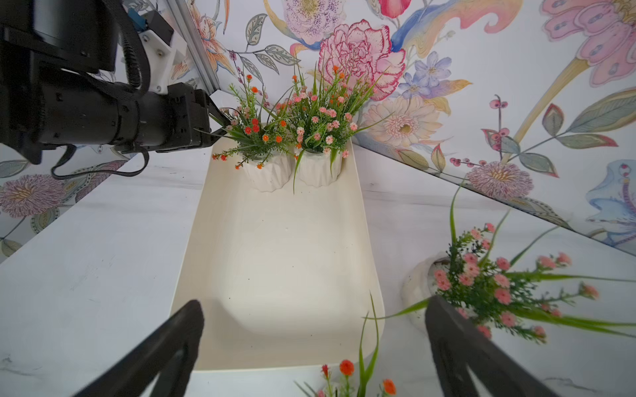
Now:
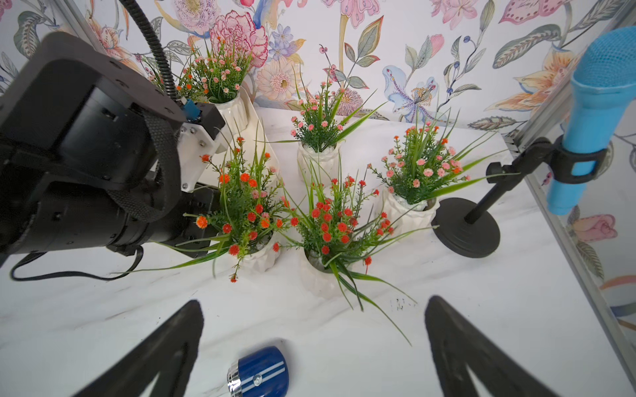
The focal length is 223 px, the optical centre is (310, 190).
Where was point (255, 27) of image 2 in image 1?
[391, 49]
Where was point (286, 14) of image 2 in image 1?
[453, 39]
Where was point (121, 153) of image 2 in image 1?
moved
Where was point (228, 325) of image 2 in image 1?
out of view
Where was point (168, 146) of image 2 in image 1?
moved
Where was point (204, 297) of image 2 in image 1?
out of view
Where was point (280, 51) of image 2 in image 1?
[417, 88]
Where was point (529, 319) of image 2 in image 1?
out of view
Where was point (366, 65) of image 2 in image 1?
[577, 147]
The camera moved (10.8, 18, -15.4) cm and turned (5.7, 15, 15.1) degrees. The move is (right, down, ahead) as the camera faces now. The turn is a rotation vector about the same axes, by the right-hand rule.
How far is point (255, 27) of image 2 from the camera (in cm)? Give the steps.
In image 1: (391, 49)
Lens distortion: small, but non-square pixels can throw off triangulation
Estimated depth ≈ 51.9 cm
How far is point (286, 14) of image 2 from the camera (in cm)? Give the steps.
In image 1: (453, 39)
Lens distortion: small, but non-square pixels can throw off triangulation
Estimated depth ≈ 48.8 cm
